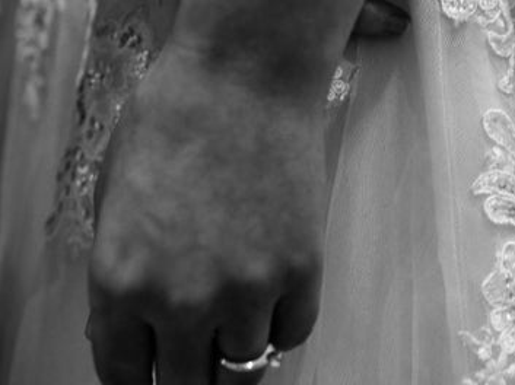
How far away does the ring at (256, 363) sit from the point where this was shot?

The depth of the ring at (256, 363) is 53.1 cm.

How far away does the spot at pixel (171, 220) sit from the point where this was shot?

The depth of the spot at pixel (171, 220) is 51.2 cm.

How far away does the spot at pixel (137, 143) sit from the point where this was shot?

The depth of the spot at pixel (137, 143) is 52.3 cm.

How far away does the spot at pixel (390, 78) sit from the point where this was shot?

The depth of the spot at pixel (390, 78) is 57.8 cm.

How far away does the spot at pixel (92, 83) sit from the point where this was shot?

The depth of the spot at pixel (92, 83) is 62.5 cm.

